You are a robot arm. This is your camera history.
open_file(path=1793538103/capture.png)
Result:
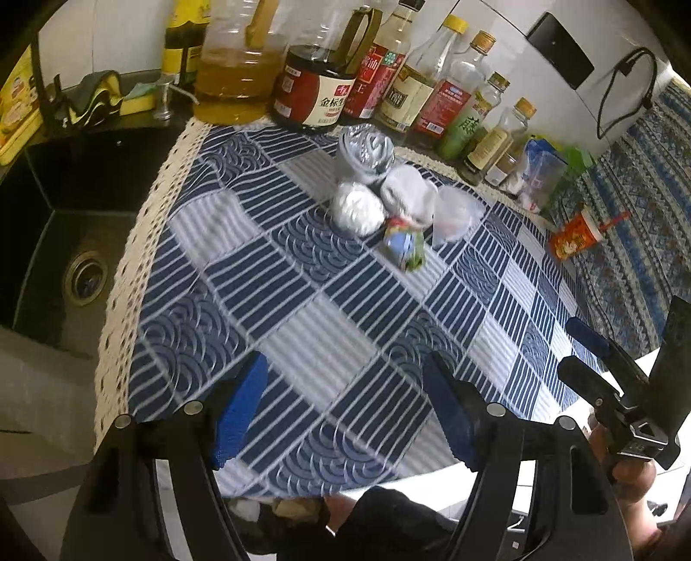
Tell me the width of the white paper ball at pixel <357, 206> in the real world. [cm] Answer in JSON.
{"answer_cm": 5.6}

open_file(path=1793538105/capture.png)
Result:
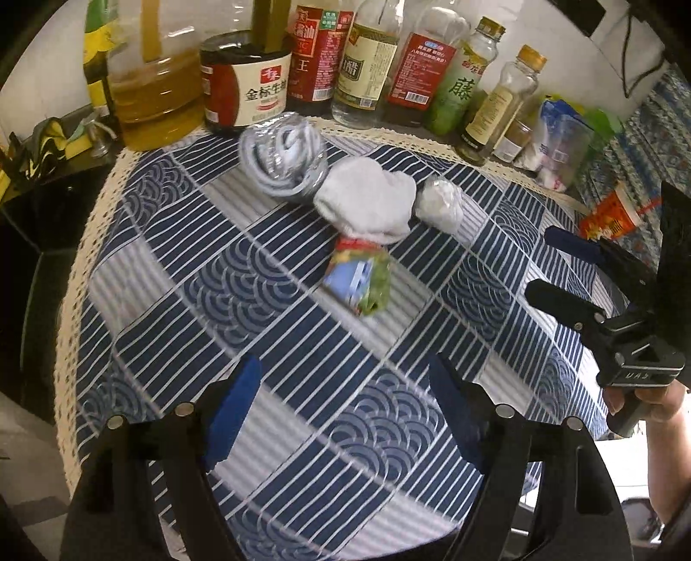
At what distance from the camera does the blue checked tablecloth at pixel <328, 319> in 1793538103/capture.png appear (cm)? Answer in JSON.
{"answer_cm": 22.5}

